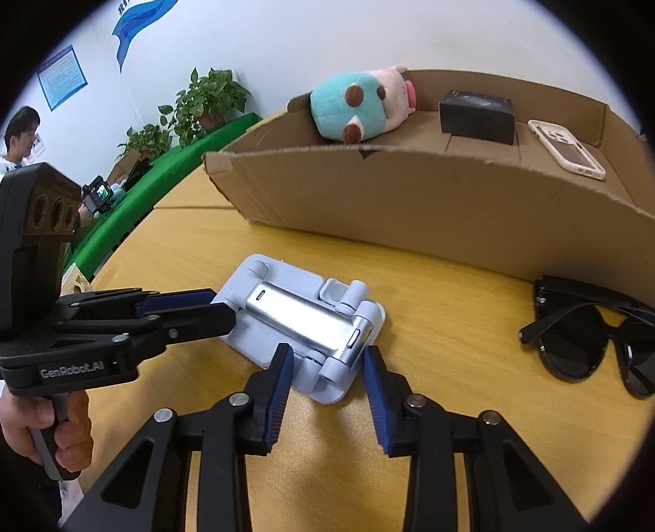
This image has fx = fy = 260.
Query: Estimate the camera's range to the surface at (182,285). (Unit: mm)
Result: approx. 235mm
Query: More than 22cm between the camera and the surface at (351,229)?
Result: nope
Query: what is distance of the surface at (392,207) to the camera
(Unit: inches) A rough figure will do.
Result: approx. 5in
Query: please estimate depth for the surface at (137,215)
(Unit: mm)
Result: approx. 762mm
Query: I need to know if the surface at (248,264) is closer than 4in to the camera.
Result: nope
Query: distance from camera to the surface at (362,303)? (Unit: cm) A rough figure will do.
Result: approx. 13cm
